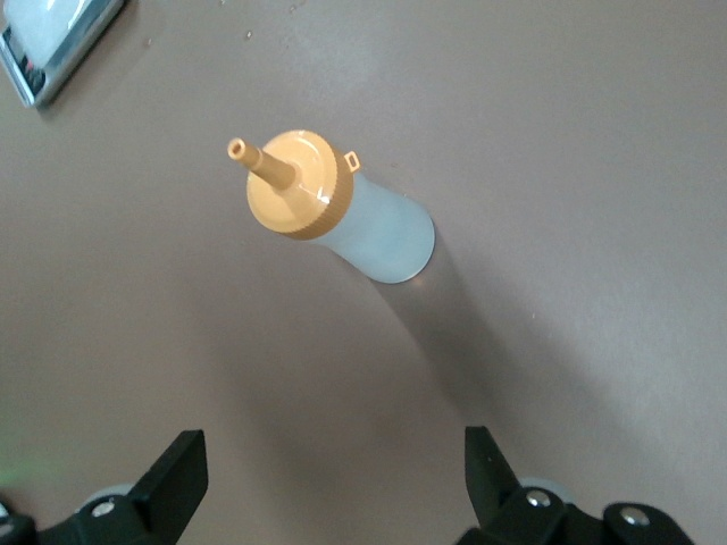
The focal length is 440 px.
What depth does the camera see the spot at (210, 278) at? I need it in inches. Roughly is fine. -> 17
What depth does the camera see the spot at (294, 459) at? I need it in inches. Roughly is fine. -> 15
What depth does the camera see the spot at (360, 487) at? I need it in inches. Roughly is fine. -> 14
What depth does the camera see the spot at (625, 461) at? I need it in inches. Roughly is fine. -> 11
